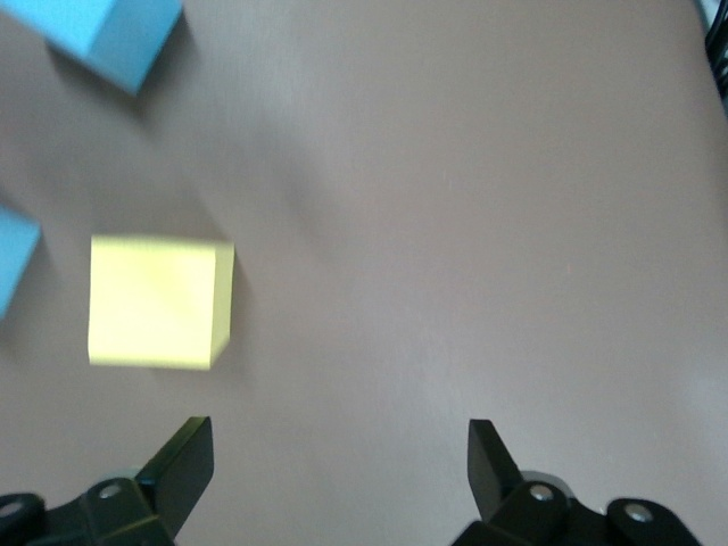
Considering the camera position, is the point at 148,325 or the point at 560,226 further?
the point at 560,226

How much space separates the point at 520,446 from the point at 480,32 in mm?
293

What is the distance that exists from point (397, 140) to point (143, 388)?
0.234 m

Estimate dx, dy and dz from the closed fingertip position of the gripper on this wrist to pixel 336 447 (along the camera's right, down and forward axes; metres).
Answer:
(-0.012, 0.057, 0.145)

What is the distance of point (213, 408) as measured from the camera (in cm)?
29.6

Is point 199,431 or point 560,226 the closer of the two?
point 199,431

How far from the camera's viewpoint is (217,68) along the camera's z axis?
272 mm

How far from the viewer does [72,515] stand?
102 millimetres

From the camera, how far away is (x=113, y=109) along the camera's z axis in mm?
268

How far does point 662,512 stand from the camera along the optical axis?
95 millimetres

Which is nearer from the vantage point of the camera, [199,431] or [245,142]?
[199,431]

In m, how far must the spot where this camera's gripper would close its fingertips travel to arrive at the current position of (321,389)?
0.141

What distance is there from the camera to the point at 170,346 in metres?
0.225

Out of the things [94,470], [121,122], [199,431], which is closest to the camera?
[199,431]

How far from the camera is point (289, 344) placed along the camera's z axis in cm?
29.7

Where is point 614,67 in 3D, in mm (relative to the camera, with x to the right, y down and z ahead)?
(171, -146, 303)

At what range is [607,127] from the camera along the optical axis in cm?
30.7

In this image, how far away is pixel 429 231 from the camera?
0.300m

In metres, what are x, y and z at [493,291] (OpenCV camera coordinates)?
(0.088, 0.010, 0.310)

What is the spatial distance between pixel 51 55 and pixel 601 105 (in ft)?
1.161

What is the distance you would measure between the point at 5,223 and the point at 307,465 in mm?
236

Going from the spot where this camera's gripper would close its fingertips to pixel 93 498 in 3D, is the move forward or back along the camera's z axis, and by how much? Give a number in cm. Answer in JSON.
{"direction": "back", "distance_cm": 6.2}

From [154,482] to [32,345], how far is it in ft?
0.742

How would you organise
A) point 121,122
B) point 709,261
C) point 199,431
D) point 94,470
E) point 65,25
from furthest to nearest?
point 709,261 → point 94,470 → point 121,122 → point 65,25 → point 199,431

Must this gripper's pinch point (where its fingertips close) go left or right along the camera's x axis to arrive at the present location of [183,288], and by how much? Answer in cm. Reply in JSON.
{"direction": "left", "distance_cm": 8.3}

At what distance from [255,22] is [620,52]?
24.7cm

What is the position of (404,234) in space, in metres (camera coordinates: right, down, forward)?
(0.025, -0.029, 0.298)
